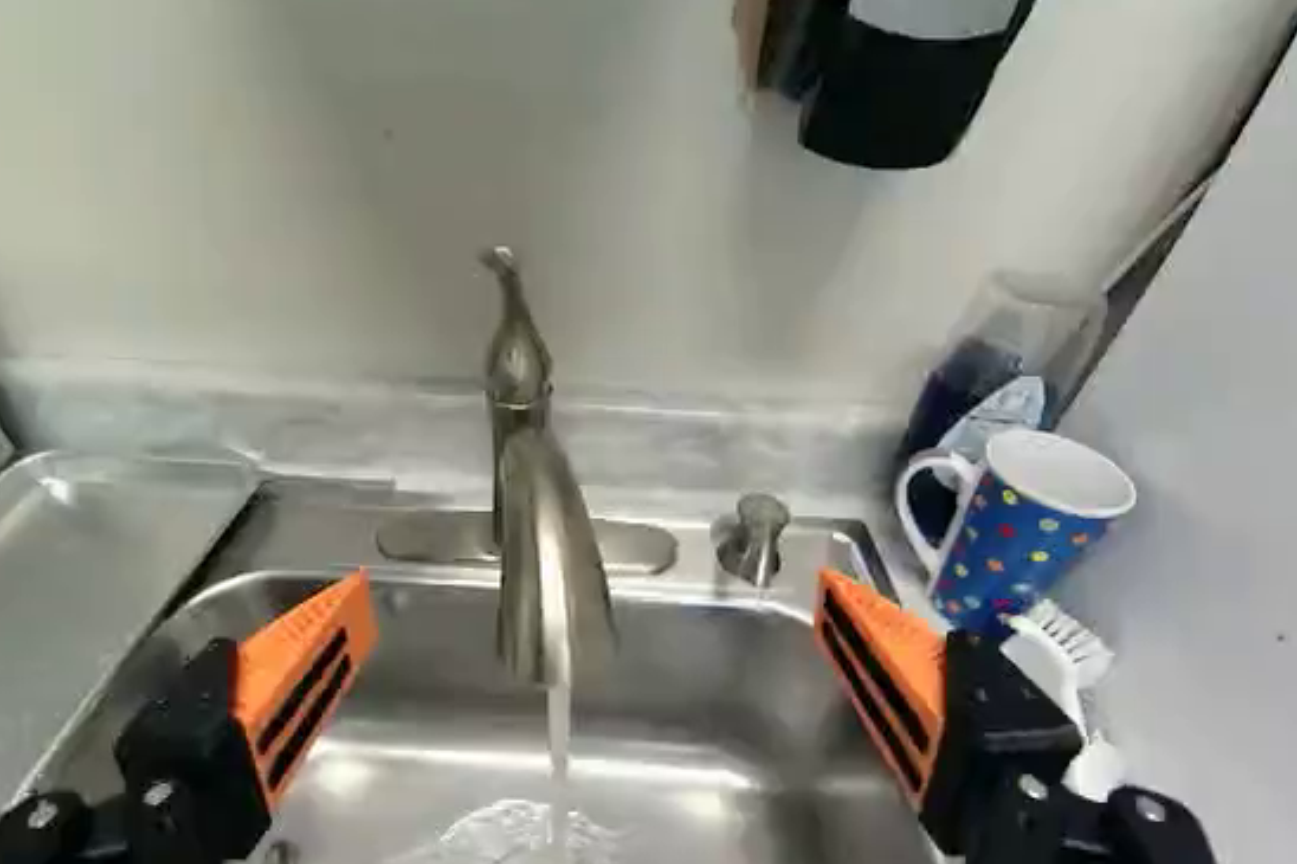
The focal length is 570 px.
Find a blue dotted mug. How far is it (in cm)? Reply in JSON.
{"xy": [1014, 538], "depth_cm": 38.0}
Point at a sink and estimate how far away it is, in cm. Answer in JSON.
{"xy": [725, 751], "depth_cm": 52.9}
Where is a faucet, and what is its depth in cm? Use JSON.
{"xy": [547, 552], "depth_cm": 23.6}
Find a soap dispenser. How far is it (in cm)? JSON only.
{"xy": [938, 10], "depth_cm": 25.8}
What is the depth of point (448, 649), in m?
0.499
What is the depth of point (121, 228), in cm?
44.3
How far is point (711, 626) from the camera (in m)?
0.469
